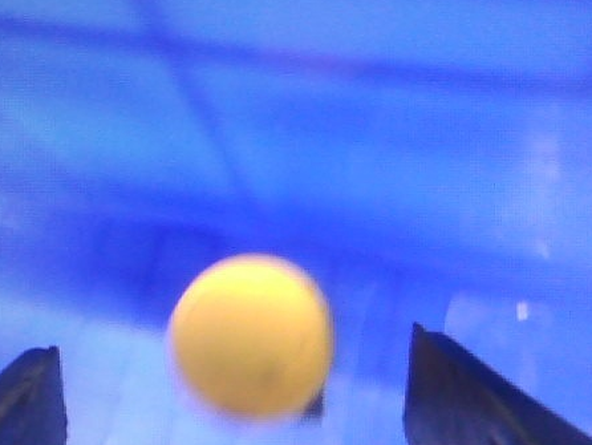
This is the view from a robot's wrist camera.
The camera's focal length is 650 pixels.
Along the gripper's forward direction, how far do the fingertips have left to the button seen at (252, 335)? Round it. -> 2 cm from the fingertips.
